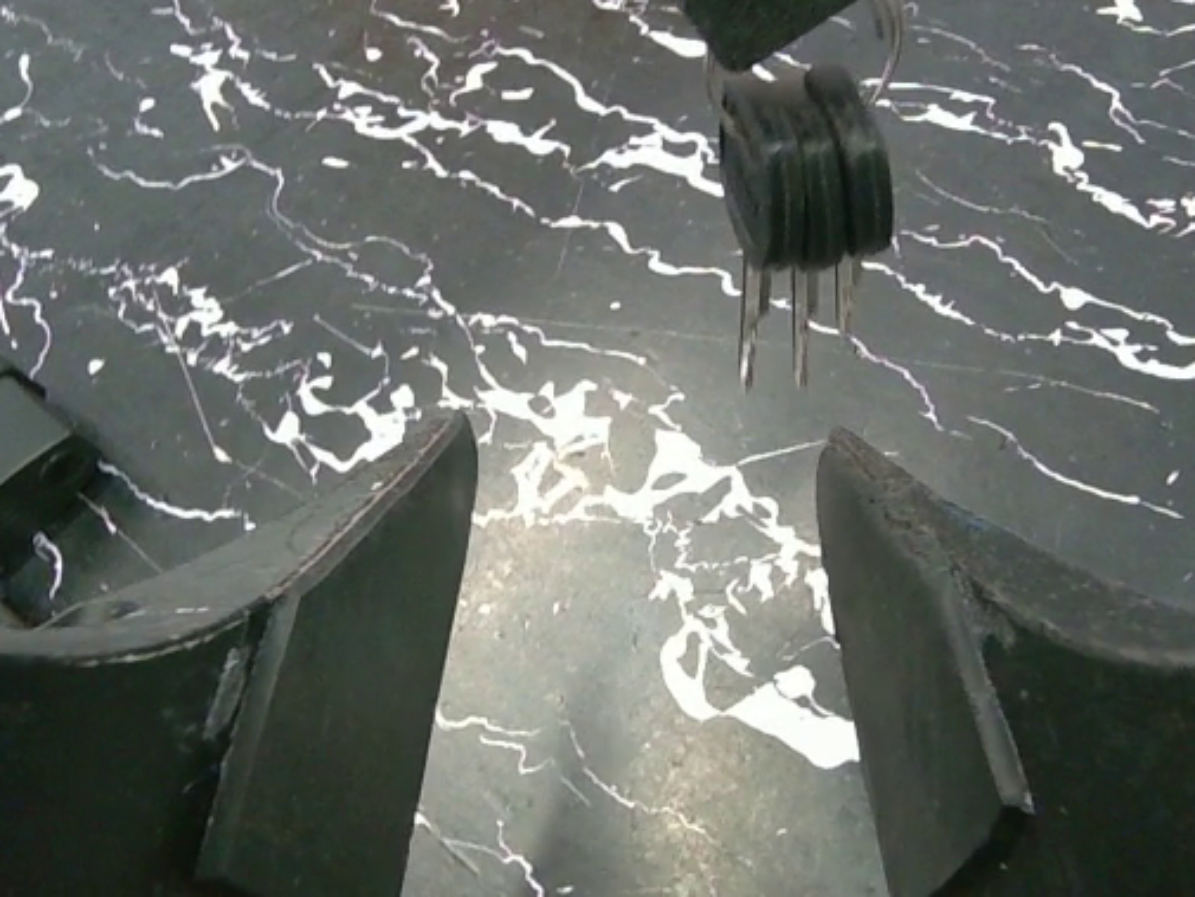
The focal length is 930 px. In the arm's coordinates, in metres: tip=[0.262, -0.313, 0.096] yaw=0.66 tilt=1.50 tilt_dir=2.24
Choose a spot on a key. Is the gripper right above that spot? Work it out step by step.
Key: at (834, 91)
Going straight down, the gripper lands at: (675, 632)
Error right in the image: about 0.029 m
Error up in the image: about 0.017 m
Image right, in the arm's axes = (cos(yaw), sin(yaw)) = (cos(0.66), sin(0.66)) = (0.790, 0.613)
Image up, in the arm's axes = (-sin(yaw), cos(yaw)) = (-0.613, 0.790)
Move = error right * image right + error up * image up = 0.029 * (0.790, 0.613) + 0.017 * (-0.613, 0.790) = (0.012, 0.031) m
New position = tip + move = (0.262, -0.313) + (0.012, 0.031) = (0.274, -0.282) m
Length of the move = sqrt(0.012^2 + 0.031^2) = 0.033 m
Lined up (within 0.02 m)? 0.033 >= 0.02, so no
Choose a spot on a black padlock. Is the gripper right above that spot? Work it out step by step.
Black padlock: at (1, 469)
Going straight down, the gripper lands at: (675, 632)
Error right in the image: about -0.171 m
Error up in the image: about 0.037 m
Image right, in the arm's axes = (cos(yaw), sin(yaw)) = (cos(0.66), sin(0.66)) = (0.790, 0.613)
Image up, in the arm's axes = (-sin(yaw), cos(yaw)) = (-0.613, 0.790)
Move = error right * image right + error up * image up = -0.171 * (0.790, 0.613) + 0.037 * (-0.613, 0.790) = (-0.158, -0.076) m
New position = tip + move = (0.262, -0.313) + (-0.158, -0.076) = (0.104, -0.389) m
Length of the move = sqrt((-0.158)^2 + (-0.076)^2) = 0.175 m
Lined up (within 0.02 m)? 0.175 >= 0.02, so no
